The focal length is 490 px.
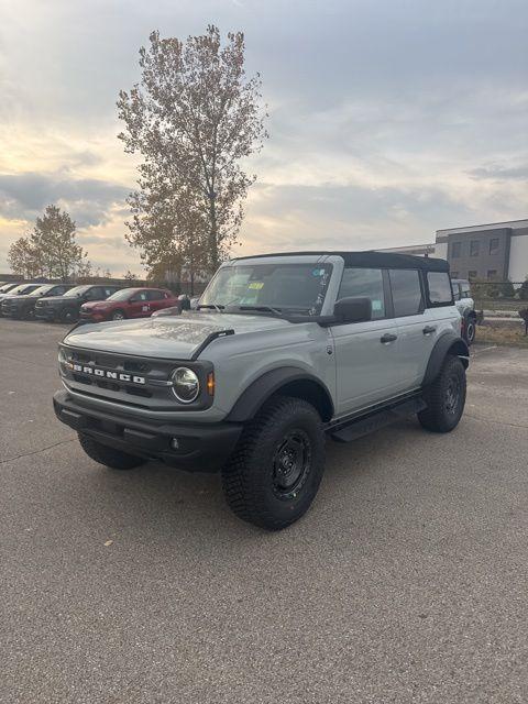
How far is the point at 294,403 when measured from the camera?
10.7 ft

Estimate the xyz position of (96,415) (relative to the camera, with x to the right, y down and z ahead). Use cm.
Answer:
(-112, 42, 324)

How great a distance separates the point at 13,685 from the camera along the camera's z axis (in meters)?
2.02

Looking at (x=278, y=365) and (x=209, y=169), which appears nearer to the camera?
(x=278, y=365)

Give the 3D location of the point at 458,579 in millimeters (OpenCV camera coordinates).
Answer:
(1090, 1275, 2727)

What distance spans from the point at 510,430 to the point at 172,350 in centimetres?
430

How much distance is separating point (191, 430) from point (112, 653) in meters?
1.13

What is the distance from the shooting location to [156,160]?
20844 mm

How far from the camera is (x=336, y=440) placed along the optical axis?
3846mm

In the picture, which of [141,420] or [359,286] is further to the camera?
[359,286]

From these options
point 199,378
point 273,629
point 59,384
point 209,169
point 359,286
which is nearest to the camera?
point 273,629

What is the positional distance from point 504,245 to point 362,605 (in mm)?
58137

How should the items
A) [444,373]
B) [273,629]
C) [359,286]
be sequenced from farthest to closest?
1. [444,373]
2. [359,286]
3. [273,629]

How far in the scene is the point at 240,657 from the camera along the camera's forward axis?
7.14 ft

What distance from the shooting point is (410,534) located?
322cm

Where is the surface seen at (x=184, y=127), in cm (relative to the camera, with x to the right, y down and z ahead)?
(-338, -952, 2056)

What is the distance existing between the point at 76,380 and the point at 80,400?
0.26m

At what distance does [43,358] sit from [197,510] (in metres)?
8.25

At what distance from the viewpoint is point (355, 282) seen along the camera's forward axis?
419 centimetres

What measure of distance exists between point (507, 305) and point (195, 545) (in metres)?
24.9

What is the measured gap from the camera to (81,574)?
2.78 m

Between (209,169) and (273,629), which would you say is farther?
(209,169)

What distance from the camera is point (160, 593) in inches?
103
